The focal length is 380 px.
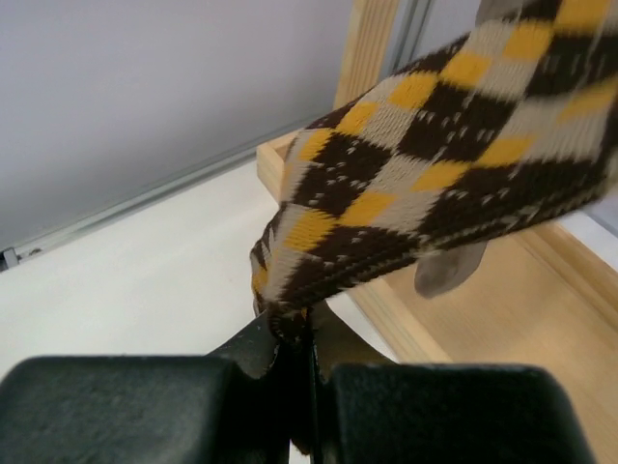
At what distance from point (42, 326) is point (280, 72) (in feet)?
1.355

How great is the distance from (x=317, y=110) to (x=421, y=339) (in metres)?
0.431

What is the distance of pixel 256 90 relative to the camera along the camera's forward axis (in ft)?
1.698

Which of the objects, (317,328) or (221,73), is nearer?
(317,328)

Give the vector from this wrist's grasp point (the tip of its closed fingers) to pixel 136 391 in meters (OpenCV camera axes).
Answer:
(-0.011, -0.007, -0.116)

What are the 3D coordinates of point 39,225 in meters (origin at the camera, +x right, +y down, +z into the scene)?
(-0.319, -0.011, 0.443)

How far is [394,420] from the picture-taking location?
3.1 cm

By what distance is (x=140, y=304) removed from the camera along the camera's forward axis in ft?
1.224

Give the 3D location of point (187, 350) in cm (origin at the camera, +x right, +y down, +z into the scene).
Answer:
(-11.3, 10.7, 35.2)

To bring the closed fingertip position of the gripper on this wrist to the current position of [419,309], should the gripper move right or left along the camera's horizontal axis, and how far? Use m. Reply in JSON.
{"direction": "right", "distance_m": 0.119}

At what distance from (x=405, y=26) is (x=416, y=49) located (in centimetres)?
4.7

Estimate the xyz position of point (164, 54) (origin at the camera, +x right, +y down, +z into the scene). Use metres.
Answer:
(-0.155, -0.194, 0.403)

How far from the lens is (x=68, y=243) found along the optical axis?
404 millimetres

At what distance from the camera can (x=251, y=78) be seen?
0.500m

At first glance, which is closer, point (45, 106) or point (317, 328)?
point (317, 328)

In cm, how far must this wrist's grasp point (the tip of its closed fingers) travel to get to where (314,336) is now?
5.7

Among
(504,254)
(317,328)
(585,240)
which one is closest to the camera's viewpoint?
(317,328)

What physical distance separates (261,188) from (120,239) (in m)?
0.171

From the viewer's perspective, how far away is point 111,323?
1.178ft

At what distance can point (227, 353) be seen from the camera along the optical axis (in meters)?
0.080

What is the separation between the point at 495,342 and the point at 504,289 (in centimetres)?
6.7

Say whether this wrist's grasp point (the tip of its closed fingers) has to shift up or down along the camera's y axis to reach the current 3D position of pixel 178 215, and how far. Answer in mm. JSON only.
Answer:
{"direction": "up", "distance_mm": 44}

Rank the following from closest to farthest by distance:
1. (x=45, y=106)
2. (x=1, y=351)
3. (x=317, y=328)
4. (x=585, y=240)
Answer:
(x=317, y=328) < (x=1, y=351) < (x=45, y=106) < (x=585, y=240)

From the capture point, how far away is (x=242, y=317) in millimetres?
376

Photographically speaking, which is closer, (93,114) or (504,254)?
(93,114)

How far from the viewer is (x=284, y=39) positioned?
487 mm

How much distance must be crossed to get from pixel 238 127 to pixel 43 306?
33.0 centimetres
